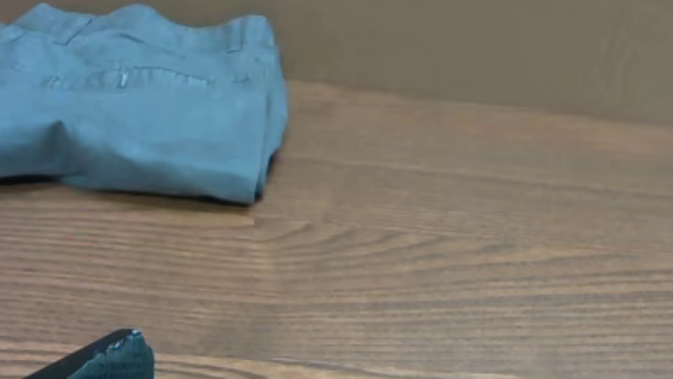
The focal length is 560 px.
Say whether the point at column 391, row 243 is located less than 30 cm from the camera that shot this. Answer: No
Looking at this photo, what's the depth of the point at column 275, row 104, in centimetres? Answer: 47.8 cm
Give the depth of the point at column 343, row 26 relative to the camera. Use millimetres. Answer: 573 mm
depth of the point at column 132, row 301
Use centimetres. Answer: 33.8 cm
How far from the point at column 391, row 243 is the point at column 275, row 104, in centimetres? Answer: 16.5 cm
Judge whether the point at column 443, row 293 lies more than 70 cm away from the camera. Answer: No
